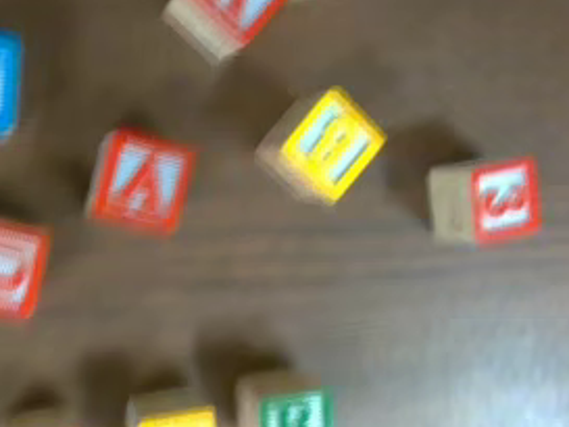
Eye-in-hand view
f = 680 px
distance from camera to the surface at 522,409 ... 13.3 inches.
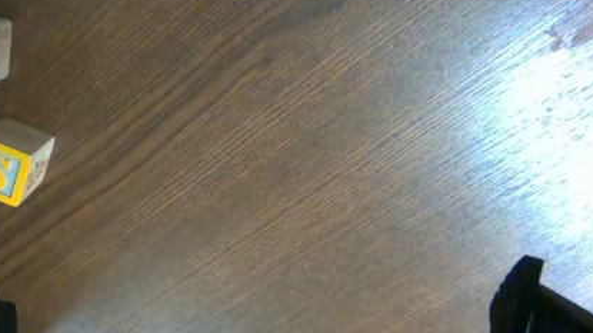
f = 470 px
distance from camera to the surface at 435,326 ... 12.1 inches.
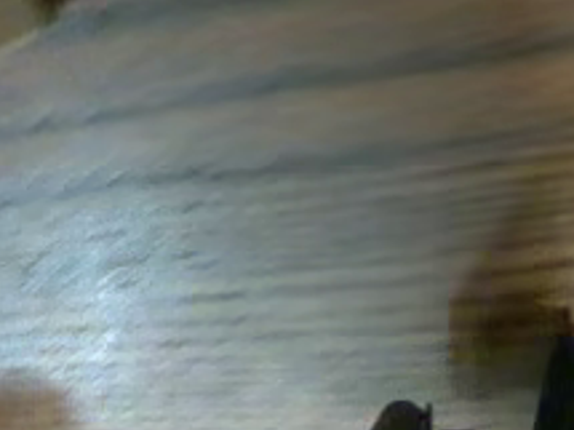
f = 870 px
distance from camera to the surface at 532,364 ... 3.7 inches.
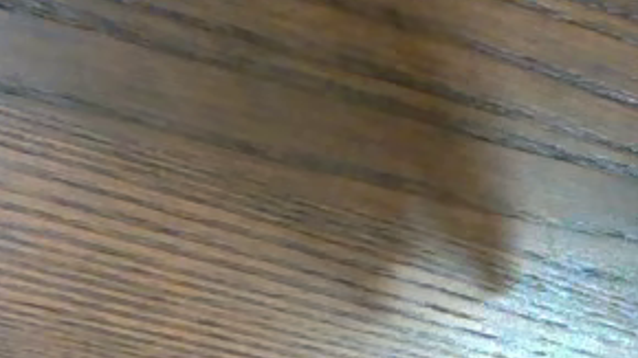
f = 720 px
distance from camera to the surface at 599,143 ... 3.5 inches.
